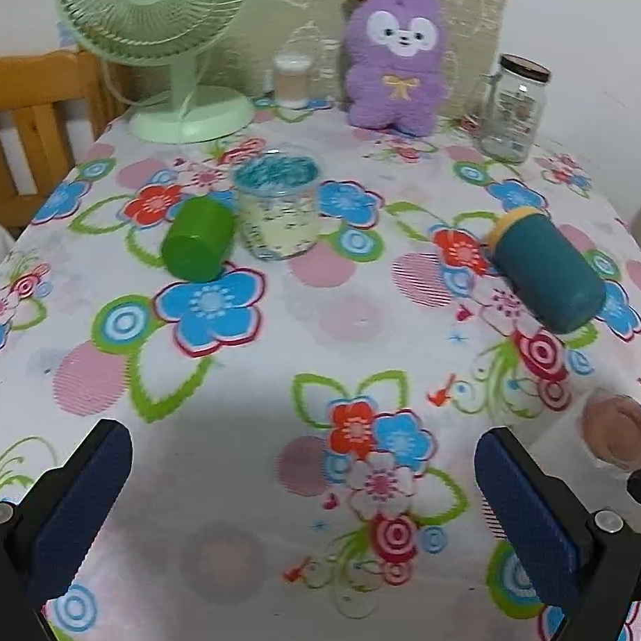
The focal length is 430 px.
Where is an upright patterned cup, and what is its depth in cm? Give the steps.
Location: (276, 207)
Endpoints: (237, 205), (317, 205)
Apparent span = 317 - 237 = 80 px
Actual span ≈ 6.1 cm
Depth = focal length * actual span / apparent span = 430 * 6.1 / 80 = 32.8 cm
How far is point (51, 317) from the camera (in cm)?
29.9
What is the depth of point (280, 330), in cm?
30.4
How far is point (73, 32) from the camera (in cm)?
35.2
